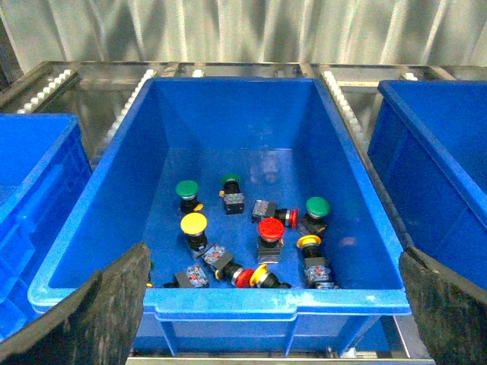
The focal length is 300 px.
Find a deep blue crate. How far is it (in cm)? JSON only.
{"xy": [44, 166], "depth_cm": 40.2}
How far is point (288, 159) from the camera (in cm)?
71.0
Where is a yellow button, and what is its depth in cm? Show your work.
Pixel: (195, 222)
Edge pixels: (180, 223), (206, 223)
Span in the image = 206 - 180 = 26 px
Actual span ≈ 3.9 cm
Distance = focal length * actual span / span in the image = 300 * 3.9 / 26 = 45.0 cm
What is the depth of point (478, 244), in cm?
35.5
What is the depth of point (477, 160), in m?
0.709
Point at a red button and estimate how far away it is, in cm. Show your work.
Pixel: (271, 228)
Edge pixels: (258, 229), (284, 229)
Span in the image = 284 - 258 = 26 px
Actual span ≈ 3.9 cm
Distance = focal length * actual span / span in the image = 300 * 3.9 / 26 = 45.0 cm
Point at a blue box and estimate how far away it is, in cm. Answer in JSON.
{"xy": [275, 132], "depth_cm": 72.3}
